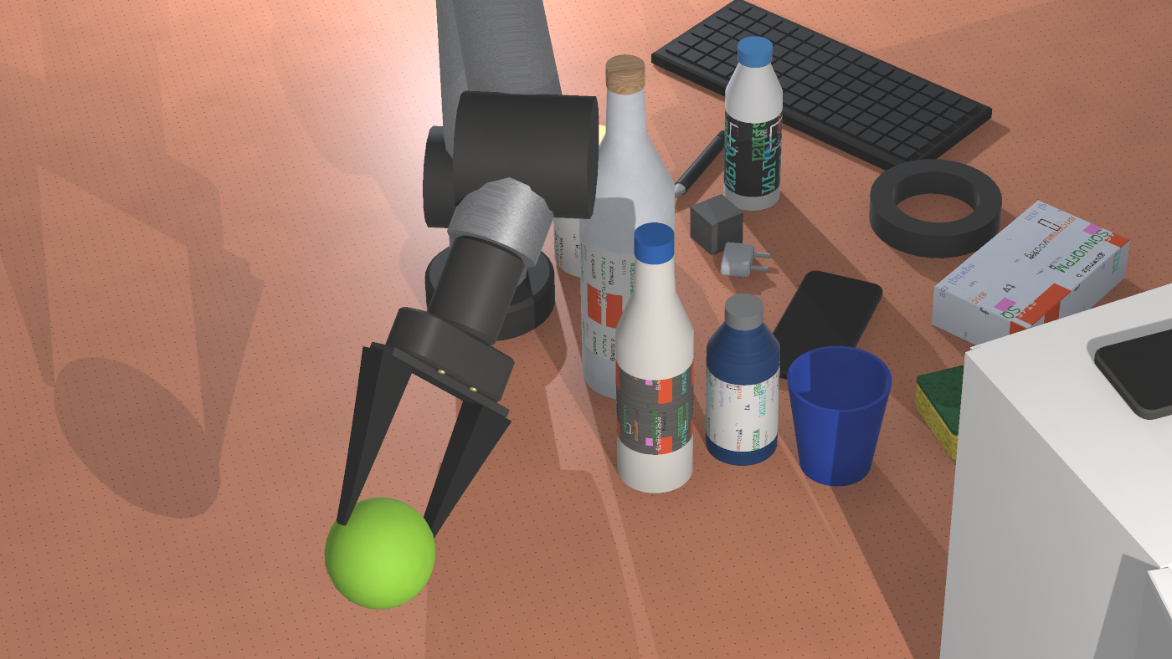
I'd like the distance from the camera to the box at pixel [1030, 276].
2.39 m from the camera.

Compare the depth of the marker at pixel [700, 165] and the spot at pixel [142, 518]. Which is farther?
The more distant is the marker at pixel [700, 165].

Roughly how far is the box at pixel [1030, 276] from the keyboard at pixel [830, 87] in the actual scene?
About 0.36 m.

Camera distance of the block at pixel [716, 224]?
The depth is 2.47 m.

